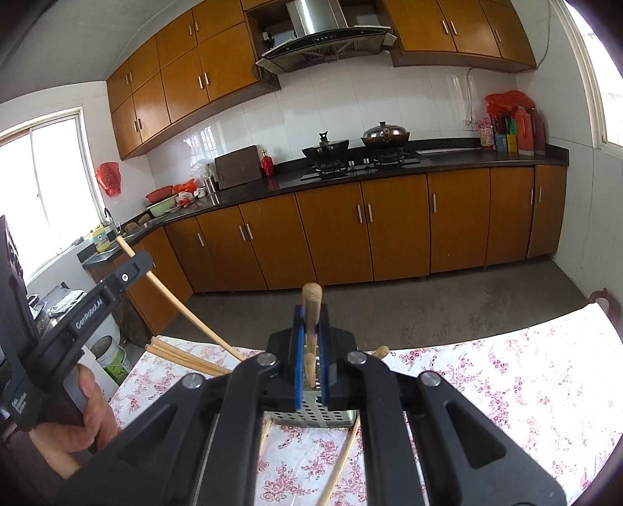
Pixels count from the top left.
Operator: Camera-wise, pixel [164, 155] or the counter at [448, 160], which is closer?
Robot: counter at [448, 160]
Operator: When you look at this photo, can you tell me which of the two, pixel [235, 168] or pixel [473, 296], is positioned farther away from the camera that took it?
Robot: pixel [235, 168]
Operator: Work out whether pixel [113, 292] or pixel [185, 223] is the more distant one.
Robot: pixel [185, 223]
